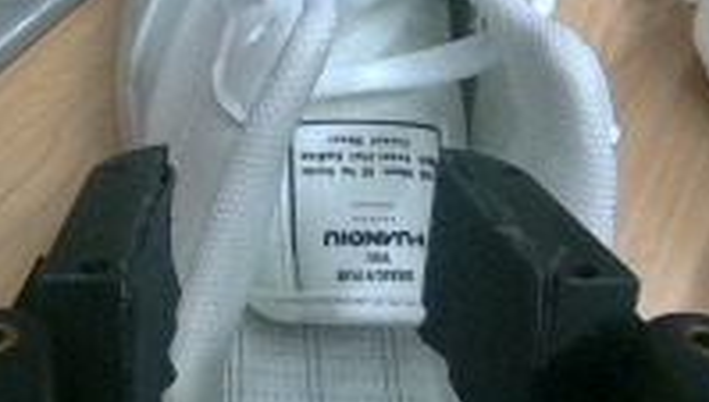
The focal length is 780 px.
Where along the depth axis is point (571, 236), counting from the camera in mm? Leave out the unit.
88
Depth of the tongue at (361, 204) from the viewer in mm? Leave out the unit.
169
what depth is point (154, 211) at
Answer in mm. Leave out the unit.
89
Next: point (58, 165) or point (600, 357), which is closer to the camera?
point (600, 357)
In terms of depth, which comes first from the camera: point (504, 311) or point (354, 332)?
point (504, 311)
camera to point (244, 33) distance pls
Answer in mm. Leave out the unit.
139
